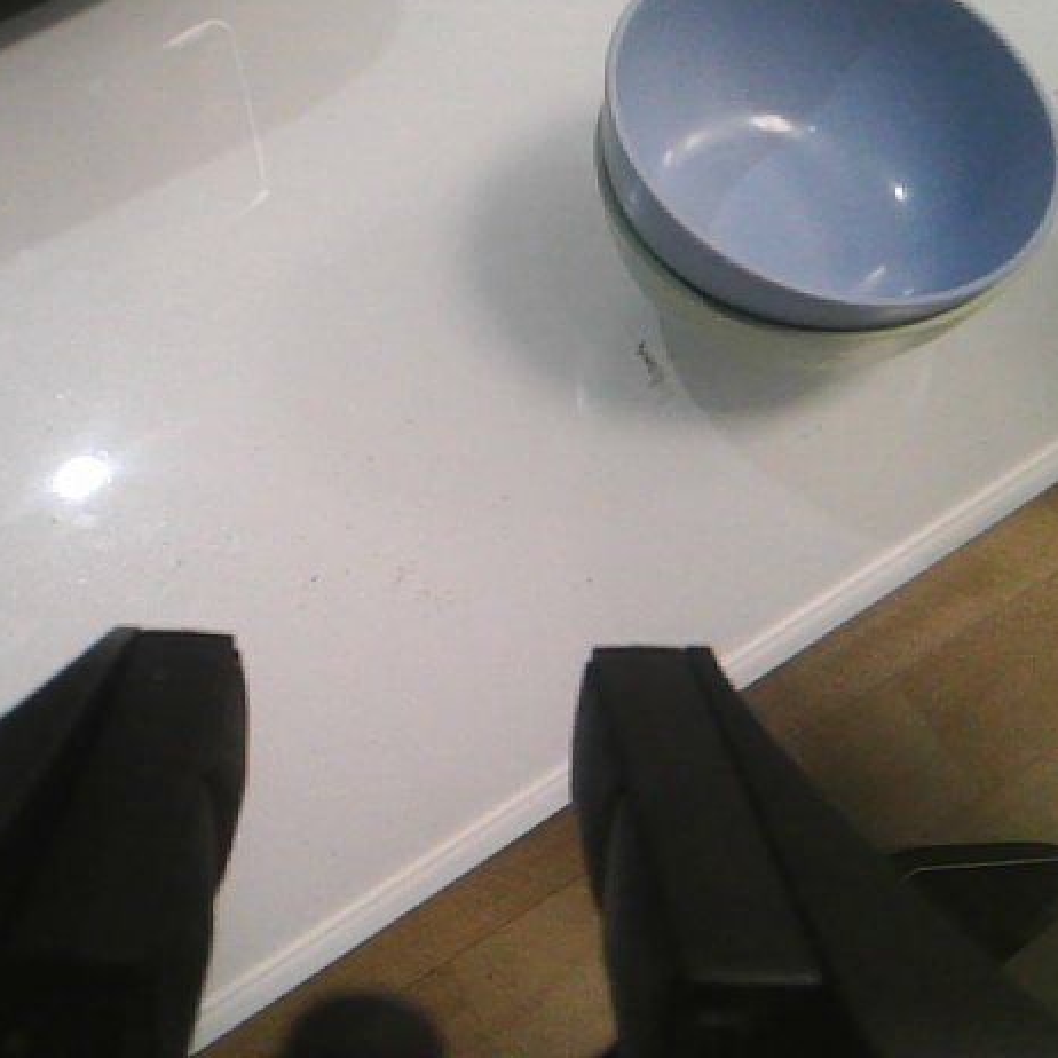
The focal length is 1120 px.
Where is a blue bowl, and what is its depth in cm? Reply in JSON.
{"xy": [827, 143], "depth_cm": 38.0}
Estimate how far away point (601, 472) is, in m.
0.358
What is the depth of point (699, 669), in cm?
10.8
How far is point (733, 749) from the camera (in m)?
0.095
